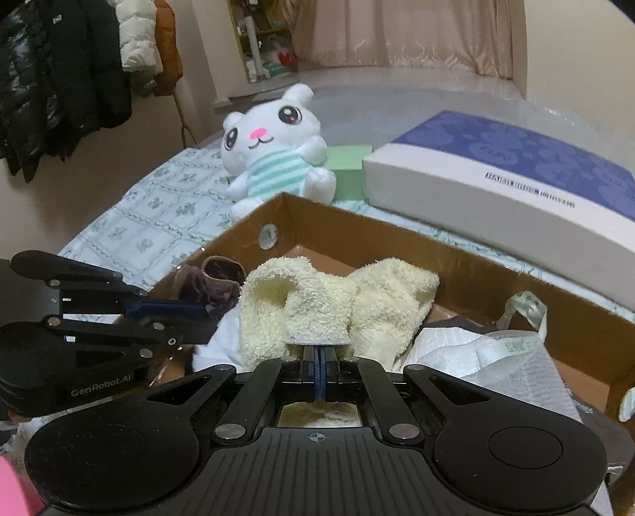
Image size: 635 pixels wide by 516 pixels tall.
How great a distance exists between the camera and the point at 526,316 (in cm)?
14.5

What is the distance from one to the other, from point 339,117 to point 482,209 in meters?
0.485

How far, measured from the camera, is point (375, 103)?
0.681m

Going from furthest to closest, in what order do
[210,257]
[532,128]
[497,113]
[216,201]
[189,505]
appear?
[497,113] → [532,128] → [216,201] → [210,257] → [189,505]

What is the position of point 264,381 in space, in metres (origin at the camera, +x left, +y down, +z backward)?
(0.015, 0.031, -0.081)

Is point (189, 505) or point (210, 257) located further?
point (210, 257)

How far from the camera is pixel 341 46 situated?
1499 millimetres

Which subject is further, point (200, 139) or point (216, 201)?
point (200, 139)

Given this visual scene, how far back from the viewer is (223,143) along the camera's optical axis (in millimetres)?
325

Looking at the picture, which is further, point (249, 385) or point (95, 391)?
point (95, 391)

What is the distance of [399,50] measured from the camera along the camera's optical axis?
1344 mm

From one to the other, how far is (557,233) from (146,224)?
1.741ft

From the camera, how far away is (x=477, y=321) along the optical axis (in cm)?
20.1

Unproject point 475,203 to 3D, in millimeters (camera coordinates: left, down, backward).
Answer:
(-148, -67, -244)

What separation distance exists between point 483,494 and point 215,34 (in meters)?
1.831

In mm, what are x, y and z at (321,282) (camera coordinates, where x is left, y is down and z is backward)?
(-2, 4, -137)

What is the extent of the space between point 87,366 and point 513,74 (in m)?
1.796

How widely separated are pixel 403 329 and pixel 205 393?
0.370ft

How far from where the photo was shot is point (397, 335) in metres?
0.149

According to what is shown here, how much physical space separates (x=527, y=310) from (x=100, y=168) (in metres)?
1.507

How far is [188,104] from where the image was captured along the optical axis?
126.1cm

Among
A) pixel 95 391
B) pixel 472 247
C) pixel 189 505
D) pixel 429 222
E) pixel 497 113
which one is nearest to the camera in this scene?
pixel 189 505

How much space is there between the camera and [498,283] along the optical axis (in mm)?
170
